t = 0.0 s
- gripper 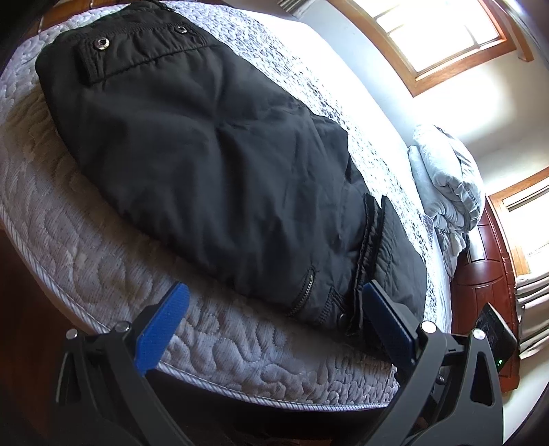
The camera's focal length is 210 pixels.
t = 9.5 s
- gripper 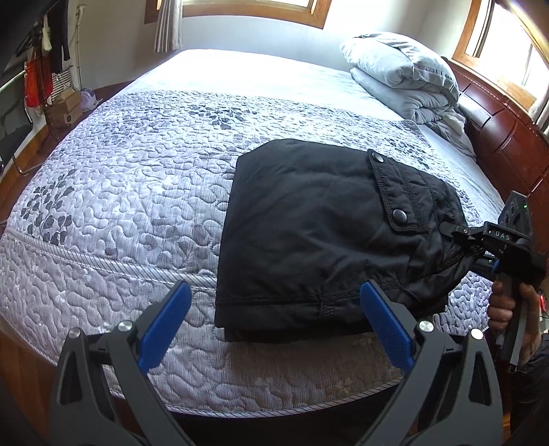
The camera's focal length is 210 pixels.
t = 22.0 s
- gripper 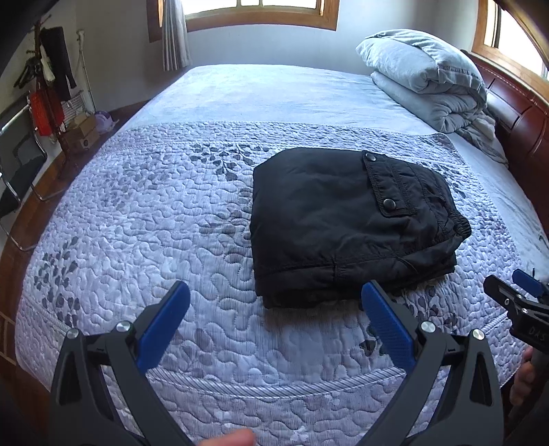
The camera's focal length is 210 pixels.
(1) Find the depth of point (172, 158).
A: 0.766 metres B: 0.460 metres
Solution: B: 0.460 metres
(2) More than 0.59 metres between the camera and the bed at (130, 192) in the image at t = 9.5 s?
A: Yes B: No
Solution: B: No
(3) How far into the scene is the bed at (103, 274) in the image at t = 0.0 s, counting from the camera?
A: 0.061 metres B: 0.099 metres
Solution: B: 0.099 metres
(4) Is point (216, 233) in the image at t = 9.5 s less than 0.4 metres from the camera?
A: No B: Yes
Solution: B: Yes
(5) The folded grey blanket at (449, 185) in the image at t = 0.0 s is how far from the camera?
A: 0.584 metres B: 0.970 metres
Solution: B: 0.970 metres
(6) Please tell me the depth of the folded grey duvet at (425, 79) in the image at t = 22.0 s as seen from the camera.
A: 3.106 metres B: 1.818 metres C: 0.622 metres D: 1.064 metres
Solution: C: 0.622 metres
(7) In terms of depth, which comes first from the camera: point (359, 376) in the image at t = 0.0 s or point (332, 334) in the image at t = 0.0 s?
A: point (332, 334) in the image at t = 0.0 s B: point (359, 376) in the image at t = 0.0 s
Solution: A: point (332, 334) in the image at t = 0.0 s
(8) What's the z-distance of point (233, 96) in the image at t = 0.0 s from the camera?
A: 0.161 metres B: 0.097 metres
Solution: A: 0.161 metres
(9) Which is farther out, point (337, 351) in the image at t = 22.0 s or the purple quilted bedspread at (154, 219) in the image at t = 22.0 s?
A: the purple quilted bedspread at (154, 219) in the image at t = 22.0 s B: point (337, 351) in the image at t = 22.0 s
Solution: A: the purple quilted bedspread at (154, 219) in the image at t = 22.0 s
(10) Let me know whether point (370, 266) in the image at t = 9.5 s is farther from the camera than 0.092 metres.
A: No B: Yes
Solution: B: Yes
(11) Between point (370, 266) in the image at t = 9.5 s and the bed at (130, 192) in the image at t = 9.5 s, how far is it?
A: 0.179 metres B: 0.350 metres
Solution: B: 0.350 metres
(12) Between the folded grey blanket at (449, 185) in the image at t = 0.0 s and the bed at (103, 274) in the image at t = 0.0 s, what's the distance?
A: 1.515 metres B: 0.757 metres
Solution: A: 1.515 metres
